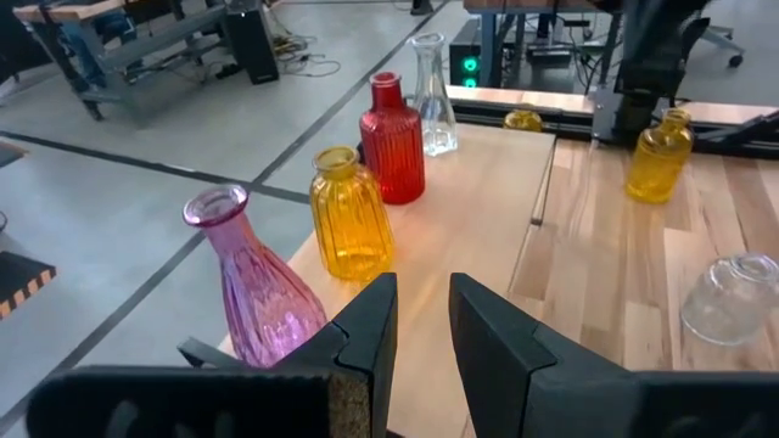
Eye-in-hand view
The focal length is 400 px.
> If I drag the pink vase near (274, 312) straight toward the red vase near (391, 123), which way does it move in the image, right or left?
right
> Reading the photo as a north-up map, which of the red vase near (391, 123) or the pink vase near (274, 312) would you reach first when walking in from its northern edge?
the red vase
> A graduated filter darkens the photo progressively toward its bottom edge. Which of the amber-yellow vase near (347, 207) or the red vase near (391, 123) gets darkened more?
the amber-yellow vase
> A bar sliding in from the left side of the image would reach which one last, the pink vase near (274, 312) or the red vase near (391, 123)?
the red vase
